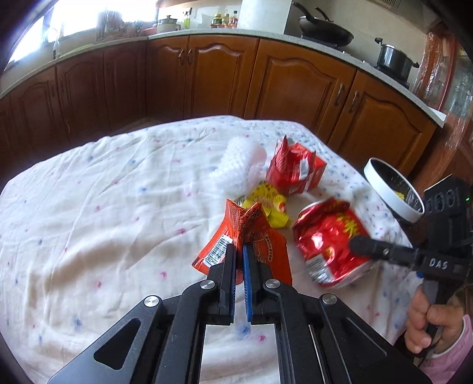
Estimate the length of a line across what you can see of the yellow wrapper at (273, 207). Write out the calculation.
Physical size ≈ 5.4 cm
Edge pixels: (251, 192), (289, 218)
Apparent size = √((289 − 251)² + (218 − 192)²) = 46 px
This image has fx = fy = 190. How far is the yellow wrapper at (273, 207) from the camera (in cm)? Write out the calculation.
Distance from the camera = focal length × physical size / apparent size = 190 × 5.4 / 46 = 22.3 cm
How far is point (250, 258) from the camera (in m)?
0.102
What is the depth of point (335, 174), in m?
0.354
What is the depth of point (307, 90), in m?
0.666
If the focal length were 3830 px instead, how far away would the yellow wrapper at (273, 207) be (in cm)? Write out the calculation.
Distance from the camera = focal length × physical size / apparent size = 3830 × 5.4 / 46 = 449.6 cm
